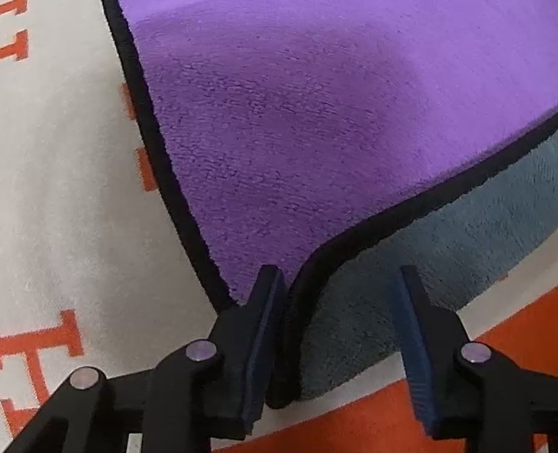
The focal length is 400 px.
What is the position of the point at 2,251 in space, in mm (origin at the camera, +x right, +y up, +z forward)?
(-108, -13, 126)

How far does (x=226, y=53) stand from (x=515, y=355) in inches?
7.10

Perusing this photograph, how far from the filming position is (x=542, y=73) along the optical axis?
0.170 meters

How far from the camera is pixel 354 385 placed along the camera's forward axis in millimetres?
139

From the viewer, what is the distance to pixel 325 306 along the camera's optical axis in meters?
0.122

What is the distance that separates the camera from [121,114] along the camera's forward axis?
140mm

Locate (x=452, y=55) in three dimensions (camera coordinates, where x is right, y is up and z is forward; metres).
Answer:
(0.081, 0.080, 0.161)

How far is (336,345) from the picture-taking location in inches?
4.74

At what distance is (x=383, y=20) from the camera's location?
0.158 metres

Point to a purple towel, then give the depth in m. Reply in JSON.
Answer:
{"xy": [335, 13], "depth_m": 0.154}

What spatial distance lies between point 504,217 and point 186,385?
0.130 metres

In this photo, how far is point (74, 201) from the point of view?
0.437ft

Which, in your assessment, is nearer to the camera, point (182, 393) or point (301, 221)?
point (182, 393)

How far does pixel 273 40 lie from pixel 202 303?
0.105 meters

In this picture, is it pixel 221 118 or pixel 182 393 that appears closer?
pixel 182 393

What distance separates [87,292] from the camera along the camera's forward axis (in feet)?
0.426

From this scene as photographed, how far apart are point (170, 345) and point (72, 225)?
0.182ft
